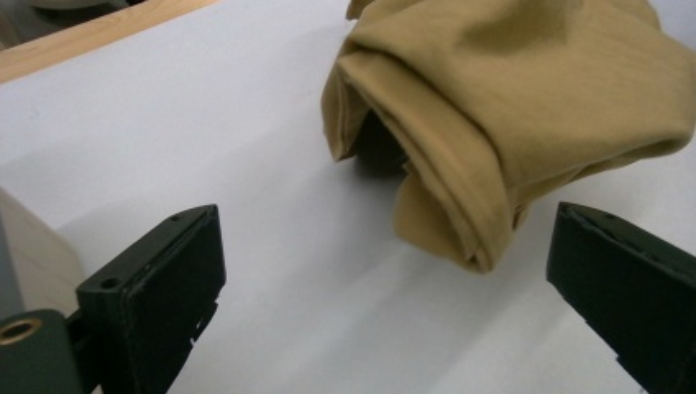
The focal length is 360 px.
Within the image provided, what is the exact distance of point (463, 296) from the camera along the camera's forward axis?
0.195 metres

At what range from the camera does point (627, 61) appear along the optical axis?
135mm

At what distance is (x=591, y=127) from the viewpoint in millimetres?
116

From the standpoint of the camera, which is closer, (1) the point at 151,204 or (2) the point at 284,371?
(2) the point at 284,371

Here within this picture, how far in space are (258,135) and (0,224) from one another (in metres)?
0.155

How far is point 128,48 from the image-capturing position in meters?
0.324

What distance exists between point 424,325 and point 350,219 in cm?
7.5

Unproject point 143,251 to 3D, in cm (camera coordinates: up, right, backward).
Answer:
(-1.1, -4.0, -6.9)

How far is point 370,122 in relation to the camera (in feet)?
0.879

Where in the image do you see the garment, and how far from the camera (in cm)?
[508, 105], 11.6 cm

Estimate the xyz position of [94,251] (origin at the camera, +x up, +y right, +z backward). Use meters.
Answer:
(-0.033, -0.152, -0.212)

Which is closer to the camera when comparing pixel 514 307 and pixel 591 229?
pixel 591 229

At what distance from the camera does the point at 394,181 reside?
23.8cm

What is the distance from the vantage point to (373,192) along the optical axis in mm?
233

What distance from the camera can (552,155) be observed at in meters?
0.114

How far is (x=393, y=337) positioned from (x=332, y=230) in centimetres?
7.1
